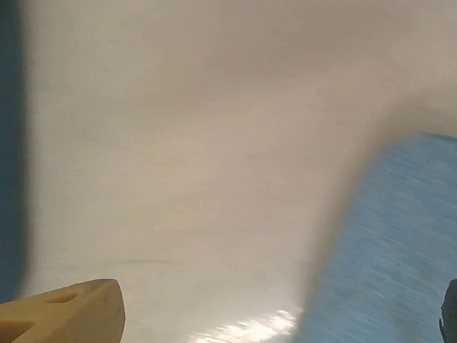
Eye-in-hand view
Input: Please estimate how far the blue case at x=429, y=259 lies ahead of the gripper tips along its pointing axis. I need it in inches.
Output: 2.0 in
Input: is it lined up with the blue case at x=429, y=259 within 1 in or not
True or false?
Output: false
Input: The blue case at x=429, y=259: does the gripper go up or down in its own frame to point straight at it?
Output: down
